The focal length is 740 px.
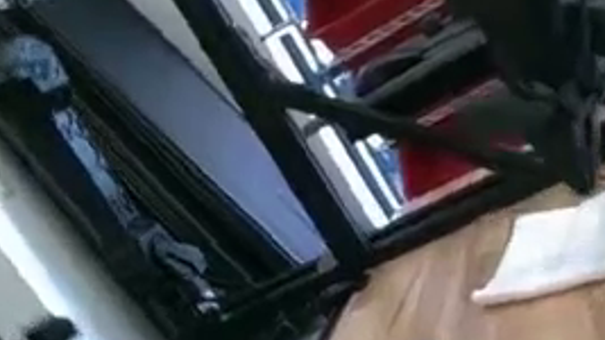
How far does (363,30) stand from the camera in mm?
2742

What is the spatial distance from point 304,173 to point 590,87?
1.230 ft

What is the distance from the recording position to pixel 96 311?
3.055 meters

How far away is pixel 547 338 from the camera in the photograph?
18.45 inches

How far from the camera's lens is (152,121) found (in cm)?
305.1

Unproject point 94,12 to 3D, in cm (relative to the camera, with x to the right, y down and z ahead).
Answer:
(-85.5, -64.5, 326.6)

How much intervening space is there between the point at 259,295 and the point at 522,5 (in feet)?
1.821

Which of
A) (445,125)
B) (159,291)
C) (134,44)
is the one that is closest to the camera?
(445,125)

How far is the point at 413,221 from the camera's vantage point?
0.822 metres

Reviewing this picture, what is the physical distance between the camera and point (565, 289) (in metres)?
0.515

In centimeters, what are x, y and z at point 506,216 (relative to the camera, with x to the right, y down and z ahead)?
(20.7, 4.7, 72.6)

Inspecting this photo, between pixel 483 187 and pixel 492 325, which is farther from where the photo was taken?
pixel 483 187

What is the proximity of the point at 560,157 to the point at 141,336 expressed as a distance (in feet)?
9.514

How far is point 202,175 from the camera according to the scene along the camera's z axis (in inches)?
120.87

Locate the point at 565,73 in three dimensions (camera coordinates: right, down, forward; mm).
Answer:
(168, -61, 464)

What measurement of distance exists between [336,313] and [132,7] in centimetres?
294.8

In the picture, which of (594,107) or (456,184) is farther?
(456,184)

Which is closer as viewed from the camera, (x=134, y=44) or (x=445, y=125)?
(x=445, y=125)

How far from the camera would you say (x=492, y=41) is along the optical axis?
0.462 m

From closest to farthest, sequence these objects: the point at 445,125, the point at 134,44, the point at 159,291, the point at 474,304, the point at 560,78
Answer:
the point at 560,78, the point at 474,304, the point at 445,125, the point at 159,291, the point at 134,44

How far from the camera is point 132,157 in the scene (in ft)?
10.120

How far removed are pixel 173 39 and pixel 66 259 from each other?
111.6 cm

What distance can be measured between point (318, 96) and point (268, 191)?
2476 mm
